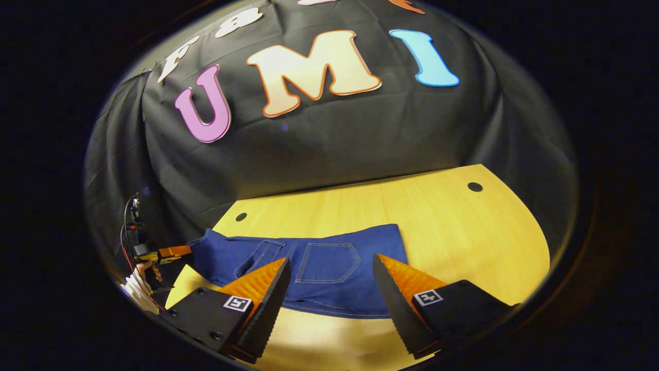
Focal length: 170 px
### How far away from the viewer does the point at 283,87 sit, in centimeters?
37.9 centimeters

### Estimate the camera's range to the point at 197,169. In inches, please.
21.9 inches

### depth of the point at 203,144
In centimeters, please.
48.0 centimeters

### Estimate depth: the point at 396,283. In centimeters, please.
9.4 centimeters

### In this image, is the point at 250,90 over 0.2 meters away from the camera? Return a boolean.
True

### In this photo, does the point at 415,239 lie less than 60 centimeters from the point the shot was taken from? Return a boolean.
True

